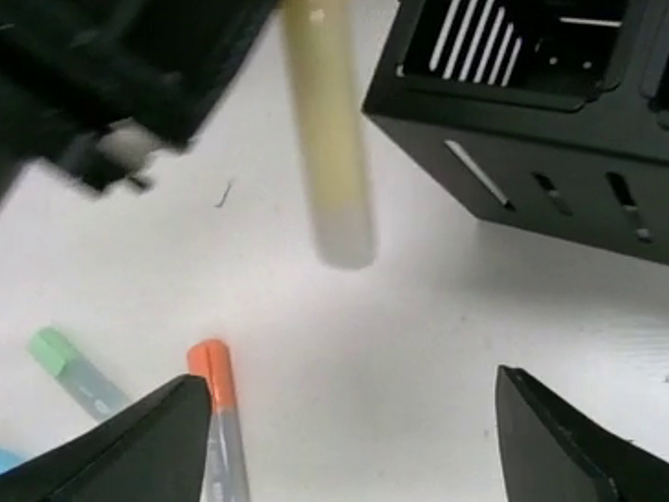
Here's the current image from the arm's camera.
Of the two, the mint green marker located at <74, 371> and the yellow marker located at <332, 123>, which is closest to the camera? yellow marker
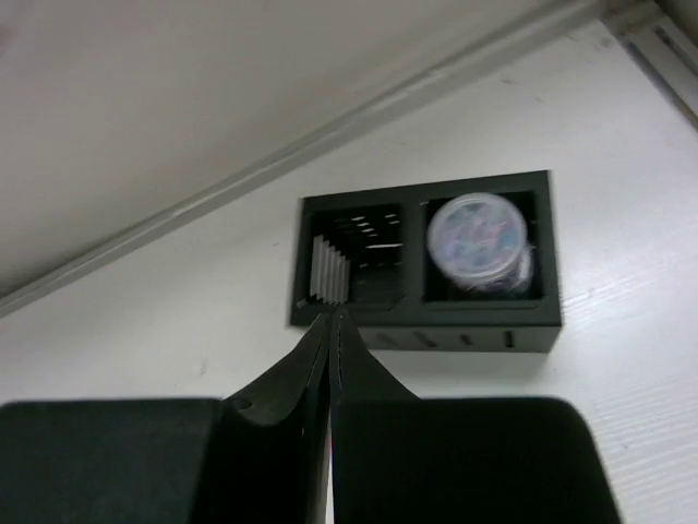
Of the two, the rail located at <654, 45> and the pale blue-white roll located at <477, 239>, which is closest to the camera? pale blue-white roll
